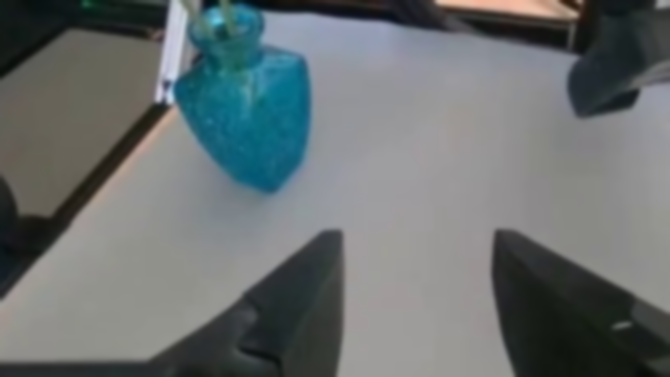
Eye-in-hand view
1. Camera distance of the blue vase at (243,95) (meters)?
Approximately 0.328 meters.
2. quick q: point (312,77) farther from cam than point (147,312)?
Yes.
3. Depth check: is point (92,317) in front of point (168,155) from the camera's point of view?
Yes.
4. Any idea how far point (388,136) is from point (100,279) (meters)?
Approximately 0.226 meters.
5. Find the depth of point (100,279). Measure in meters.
Approximately 0.358 meters.
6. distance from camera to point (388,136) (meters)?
Approximately 0.411 meters.
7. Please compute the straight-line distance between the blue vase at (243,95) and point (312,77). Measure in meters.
Approximately 0.147 meters.
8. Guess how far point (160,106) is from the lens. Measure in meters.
Approximately 0.482 meters.
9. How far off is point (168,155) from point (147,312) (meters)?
Approximately 0.142 meters.
